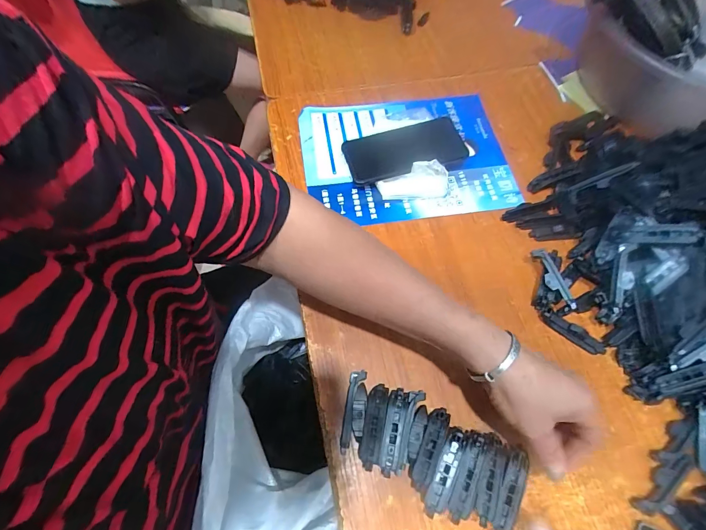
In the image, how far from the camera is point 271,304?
466 millimetres

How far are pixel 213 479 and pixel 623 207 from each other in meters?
0.512

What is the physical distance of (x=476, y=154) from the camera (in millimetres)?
496

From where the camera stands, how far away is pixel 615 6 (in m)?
0.460

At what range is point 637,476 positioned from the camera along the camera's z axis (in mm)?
333

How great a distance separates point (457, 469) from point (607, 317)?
0.776ft

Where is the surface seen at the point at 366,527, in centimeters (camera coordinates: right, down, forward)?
(1.2, 22.9, 30.3)

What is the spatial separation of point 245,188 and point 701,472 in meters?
0.493

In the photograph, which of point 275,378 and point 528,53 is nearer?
point 275,378

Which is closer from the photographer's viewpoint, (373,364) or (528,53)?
(373,364)

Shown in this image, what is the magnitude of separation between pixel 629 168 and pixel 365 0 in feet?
1.936

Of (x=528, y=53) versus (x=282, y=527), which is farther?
(x=528, y=53)

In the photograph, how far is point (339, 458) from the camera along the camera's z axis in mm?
325

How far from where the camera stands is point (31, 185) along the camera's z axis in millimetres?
154

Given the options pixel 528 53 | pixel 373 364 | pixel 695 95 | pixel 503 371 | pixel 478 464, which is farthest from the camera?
pixel 528 53

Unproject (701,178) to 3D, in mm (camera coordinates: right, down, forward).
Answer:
(382, -94, 379)

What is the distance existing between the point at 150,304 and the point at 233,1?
3.279 ft

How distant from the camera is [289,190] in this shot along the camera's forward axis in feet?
0.958

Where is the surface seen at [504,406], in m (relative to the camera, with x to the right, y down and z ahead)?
(0.121, 0.113, 0.278)

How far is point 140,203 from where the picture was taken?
194mm

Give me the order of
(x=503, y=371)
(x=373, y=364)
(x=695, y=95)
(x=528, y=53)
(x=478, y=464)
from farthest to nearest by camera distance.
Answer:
(x=528, y=53)
(x=695, y=95)
(x=373, y=364)
(x=478, y=464)
(x=503, y=371)

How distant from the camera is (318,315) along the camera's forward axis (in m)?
0.383

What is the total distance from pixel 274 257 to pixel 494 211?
0.308 meters
